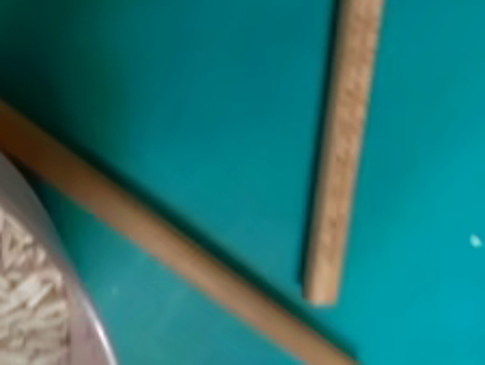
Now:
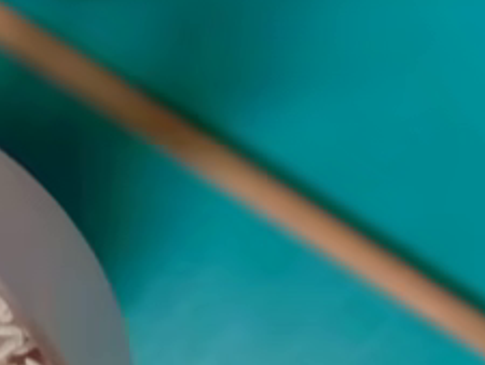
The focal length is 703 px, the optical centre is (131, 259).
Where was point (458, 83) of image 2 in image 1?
out of view
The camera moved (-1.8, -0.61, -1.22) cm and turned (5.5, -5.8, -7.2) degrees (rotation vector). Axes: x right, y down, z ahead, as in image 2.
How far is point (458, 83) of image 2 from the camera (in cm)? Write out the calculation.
Same point in image 1: out of view, so can't triangulate
Depth ~ 13.3 cm
